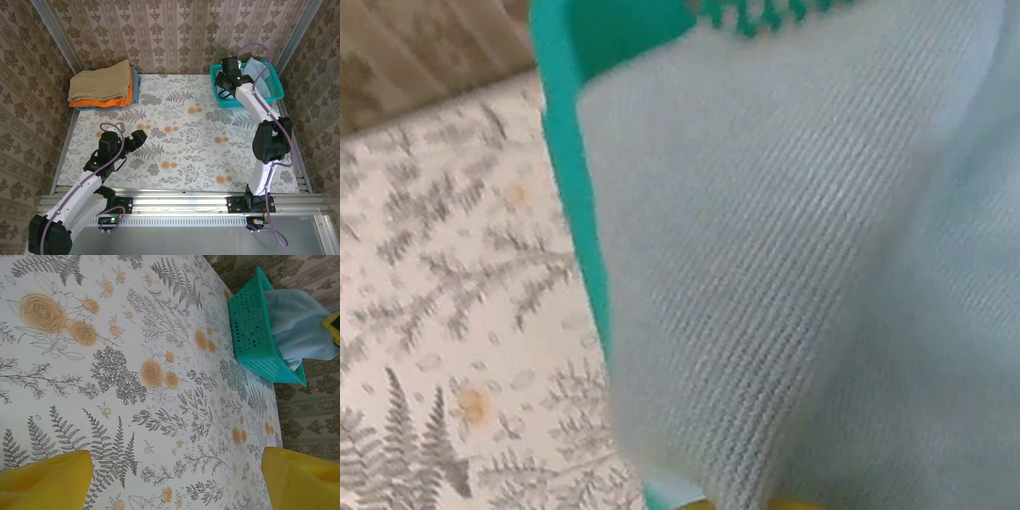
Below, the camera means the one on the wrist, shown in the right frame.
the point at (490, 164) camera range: 0.365 meters
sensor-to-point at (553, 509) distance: 0.302 meters
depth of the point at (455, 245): 0.355 meters
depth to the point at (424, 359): 0.338 meters
